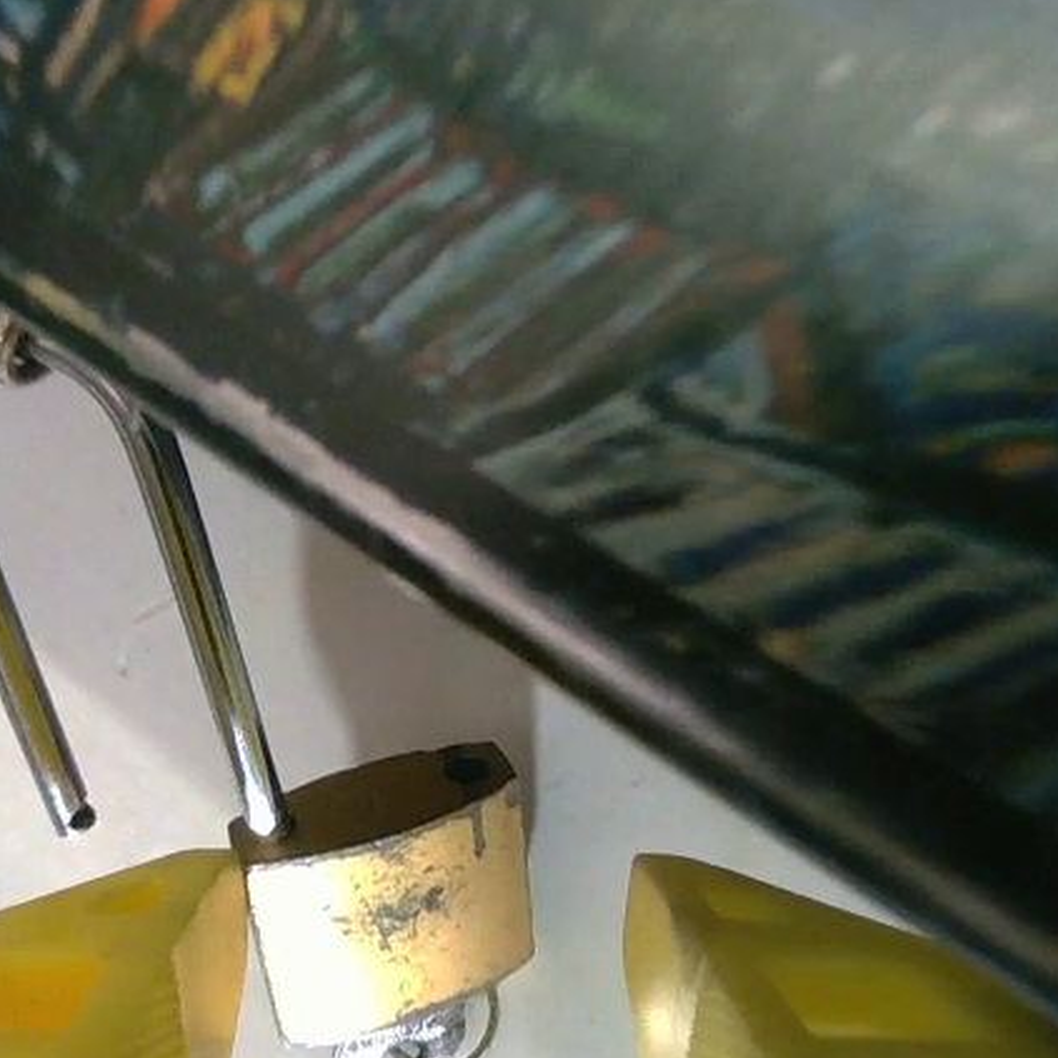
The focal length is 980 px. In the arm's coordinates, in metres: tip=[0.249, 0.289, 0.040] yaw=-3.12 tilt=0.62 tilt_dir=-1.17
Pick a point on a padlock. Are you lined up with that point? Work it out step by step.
Padlock: at (388, 879)
Where the gripper would land if lowered vertically: (439, 900)
Offset right in the image ~ -0.004 m
Offset up in the image ~ 0.003 m
Image right, in the arm's axes = (cos(yaw), sin(yaw)) = (cos(-3.12), sin(-3.12)) = (-1.000, -0.022)
Image up, in the arm's axes = (-sin(yaw), cos(yaw)) = (0.022, -1.000)
Move = offset right * image right + offset up * image up = -0.004 * (-1.000, -0.022) + 0.003 * (0.022, -1.000) = (0.004, -0.003) m
Target = tip + move = (0.249, 0.289) + (0.004, -0.003) = (0.253, 0.286) m
Length of the move = sqrt(0.004**2 + (-0.003)**2) = 0.005 m
Lined up (within 0.02 m)? 0.005 < 0.02, so yes
